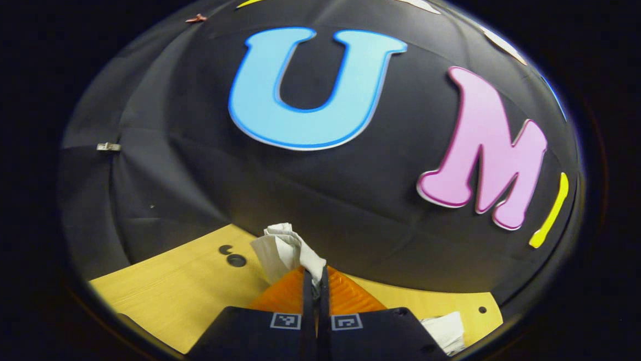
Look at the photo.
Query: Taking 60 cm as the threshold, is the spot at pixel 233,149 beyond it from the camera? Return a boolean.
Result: False
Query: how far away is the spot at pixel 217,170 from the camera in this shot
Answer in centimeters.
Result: ~38.3 cm.
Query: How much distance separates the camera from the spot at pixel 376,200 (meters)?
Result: ~0.285 m.
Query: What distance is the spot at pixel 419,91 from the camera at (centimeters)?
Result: ~21.2 cm.
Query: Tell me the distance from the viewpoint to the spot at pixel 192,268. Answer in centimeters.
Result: ~27.6 cm.
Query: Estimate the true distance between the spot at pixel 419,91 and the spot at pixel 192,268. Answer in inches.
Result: ~23.6 in.
